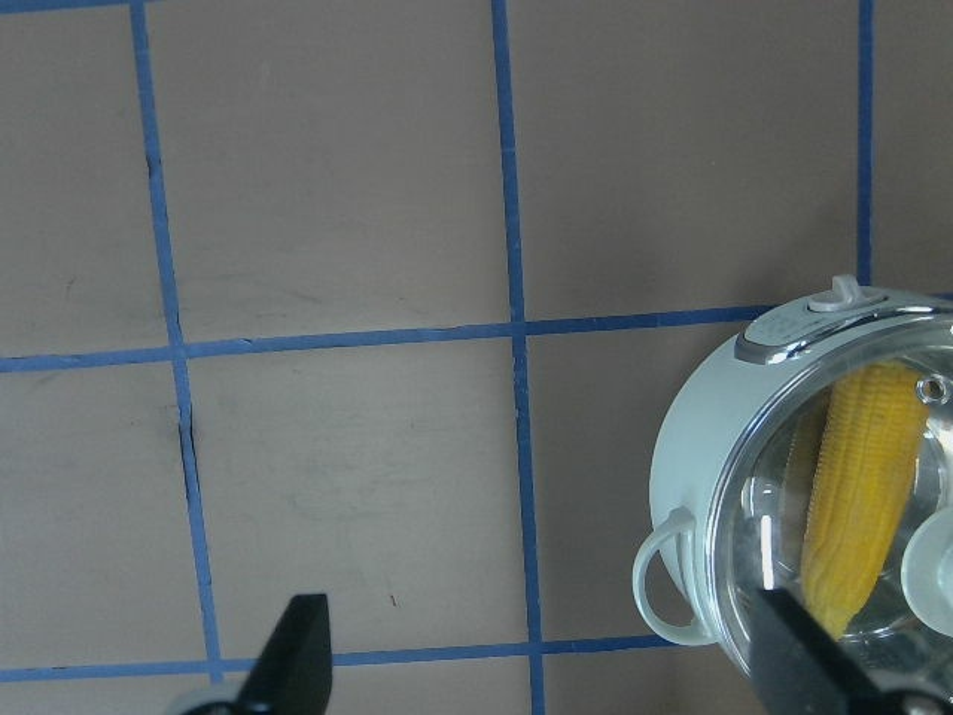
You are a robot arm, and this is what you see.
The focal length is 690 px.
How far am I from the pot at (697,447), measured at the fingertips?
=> The fingertips are 0.248 metres from the pot at (697,447).
